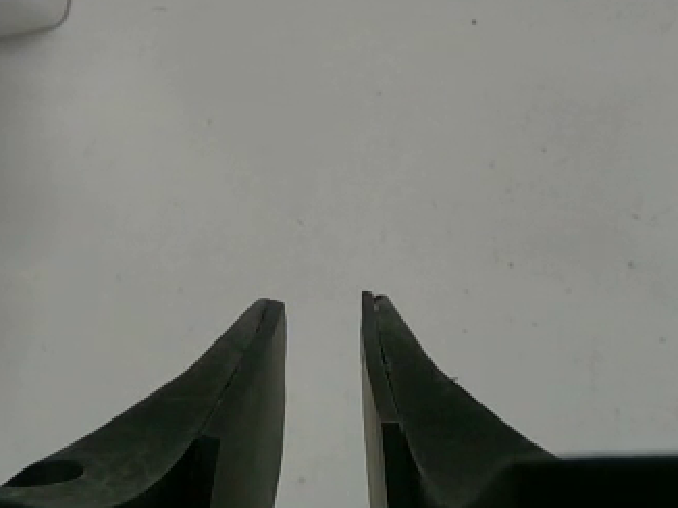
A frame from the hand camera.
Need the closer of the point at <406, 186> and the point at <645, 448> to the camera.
The point at <645, 448>.
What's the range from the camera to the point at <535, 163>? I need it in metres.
0.317 meters.
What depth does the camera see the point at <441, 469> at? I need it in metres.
0.072 meters.
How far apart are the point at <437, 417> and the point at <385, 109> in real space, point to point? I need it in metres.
0.279 meters.
